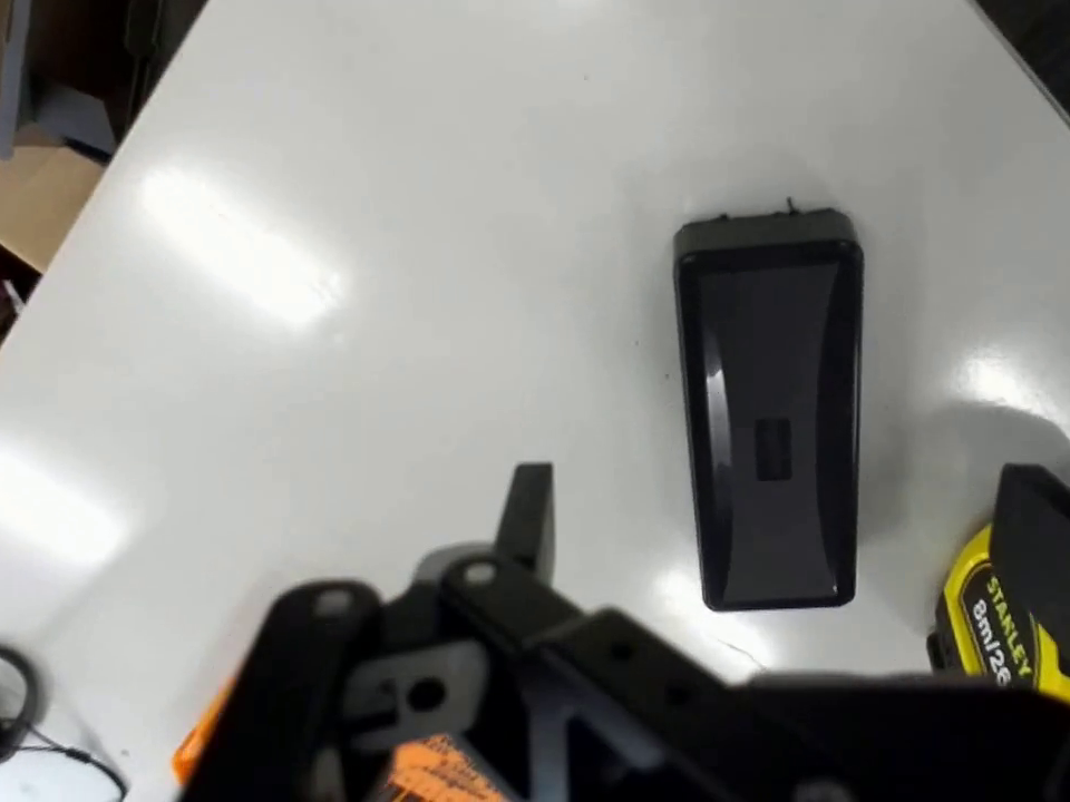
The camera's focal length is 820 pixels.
Prompt: Do you know how wide the duster is?
Response: 4.7 cm.

Prompt: What depth would a depth sensor at the camera report for the white table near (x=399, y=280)?
Response: 24.7 cm.

Prompt: how far away is the duster from the camera in this shot
Response: 22.9 cm.

